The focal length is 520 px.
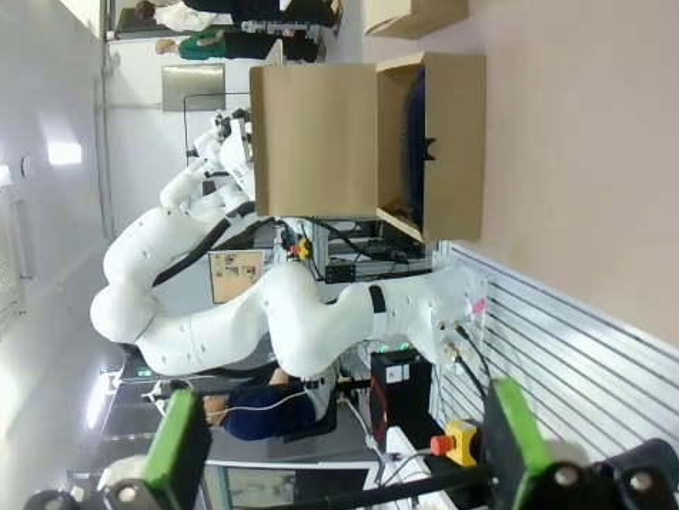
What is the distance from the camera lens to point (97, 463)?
3757 mm

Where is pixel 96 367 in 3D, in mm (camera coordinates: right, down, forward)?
(-2239, 1041, 4306)

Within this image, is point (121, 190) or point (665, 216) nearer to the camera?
point (665, 216)

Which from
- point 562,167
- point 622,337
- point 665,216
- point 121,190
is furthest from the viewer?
point 121,190

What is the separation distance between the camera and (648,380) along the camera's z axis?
53.6 cm

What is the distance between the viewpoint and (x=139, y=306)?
93.4cm

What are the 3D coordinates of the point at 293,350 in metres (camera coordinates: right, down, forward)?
(-0.080, 0.166, 0.881)

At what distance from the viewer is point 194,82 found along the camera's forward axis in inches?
220.53

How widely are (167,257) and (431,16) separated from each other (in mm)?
690

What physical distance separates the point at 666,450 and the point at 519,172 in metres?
0.376

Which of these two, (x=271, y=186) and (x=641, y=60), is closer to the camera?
(x=641, y=60)

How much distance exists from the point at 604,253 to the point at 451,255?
602mm

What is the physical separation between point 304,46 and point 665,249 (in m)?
4.945

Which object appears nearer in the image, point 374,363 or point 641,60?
point 641,60

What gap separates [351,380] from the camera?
10.562ft

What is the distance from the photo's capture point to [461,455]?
932mm

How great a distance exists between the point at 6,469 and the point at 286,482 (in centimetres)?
238.0

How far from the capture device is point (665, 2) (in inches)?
12.53

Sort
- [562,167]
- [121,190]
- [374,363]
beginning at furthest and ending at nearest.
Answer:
1. [121,190]
2. [374,363]
3. [562,167]

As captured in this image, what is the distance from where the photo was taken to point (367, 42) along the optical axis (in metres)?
1.045

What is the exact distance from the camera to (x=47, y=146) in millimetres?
3758

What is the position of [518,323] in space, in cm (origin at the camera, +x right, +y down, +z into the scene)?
(30.3, 11.5, 82.8)

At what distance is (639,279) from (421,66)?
1.351ft
